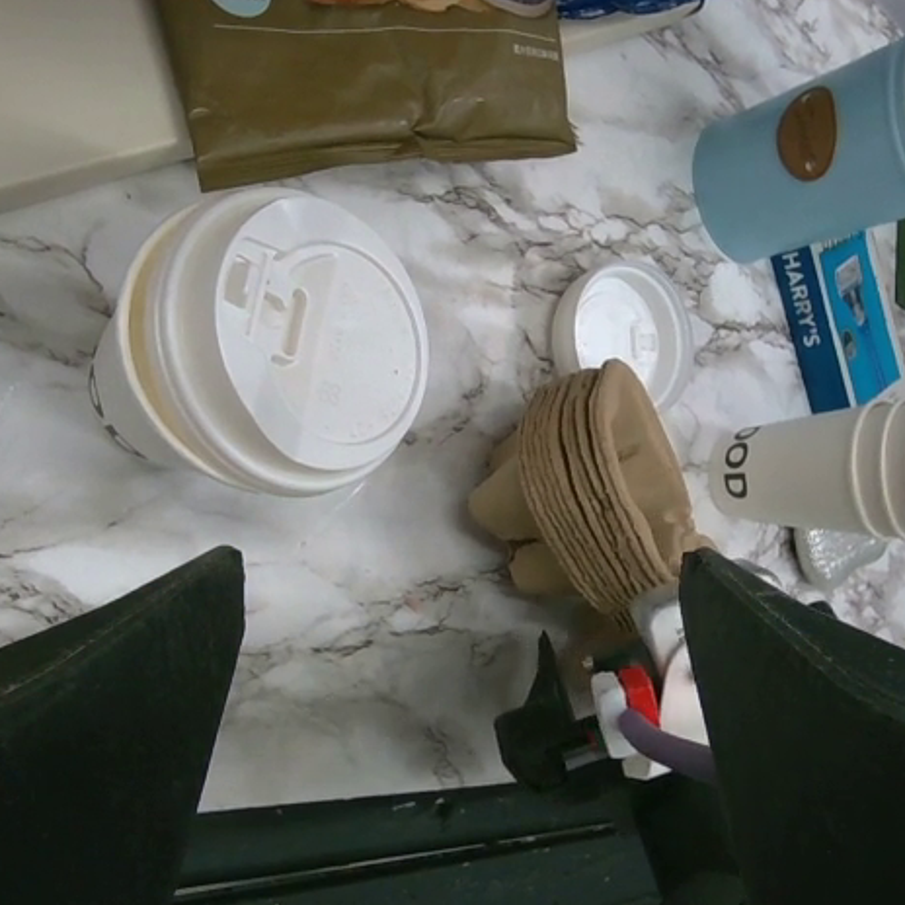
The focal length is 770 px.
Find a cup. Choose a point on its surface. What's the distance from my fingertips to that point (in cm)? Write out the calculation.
Where the fingertips would meet: pixel (461, 564), depth ≈ 14.9 cm
Cup: pixel (847, 155), depth ≈ 45.6 cm
Forward = object depth − fingertip depth = 45.6 − 14.9 = 30.7 cm
Right of the fingertips ≈ 21.9 cm
Down from the fingertips ≈ -20.7 cm
Distance = √(forward² + right² + down²) = √(30.7² + 21.9² + (-20.7)²) = 43.0 cm
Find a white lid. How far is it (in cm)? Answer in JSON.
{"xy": [621, 313], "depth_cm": 44.6}
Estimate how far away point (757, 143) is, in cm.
49.8
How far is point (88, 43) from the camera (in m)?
0.269
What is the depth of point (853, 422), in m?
0.451
